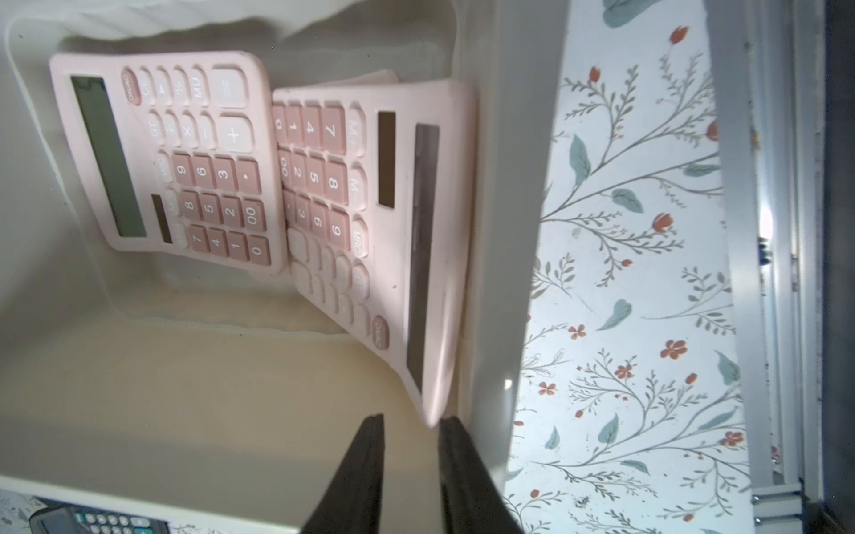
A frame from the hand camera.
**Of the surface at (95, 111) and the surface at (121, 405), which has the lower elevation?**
The surface at (95, 111) is lower.

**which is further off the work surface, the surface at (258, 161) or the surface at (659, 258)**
It's the surface at (258, 161).

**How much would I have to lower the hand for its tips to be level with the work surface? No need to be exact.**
The drop is 0.15 m.

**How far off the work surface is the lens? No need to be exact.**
The camera is at 0.21 m.

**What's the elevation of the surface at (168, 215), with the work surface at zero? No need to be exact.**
Its height is 0.05 m.

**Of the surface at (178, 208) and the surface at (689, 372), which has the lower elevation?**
The surface at (689, 372) is lower.

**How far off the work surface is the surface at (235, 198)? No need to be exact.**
Its height is 0.05 m.

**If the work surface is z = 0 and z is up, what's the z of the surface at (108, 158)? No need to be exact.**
It's 0.05 m up.

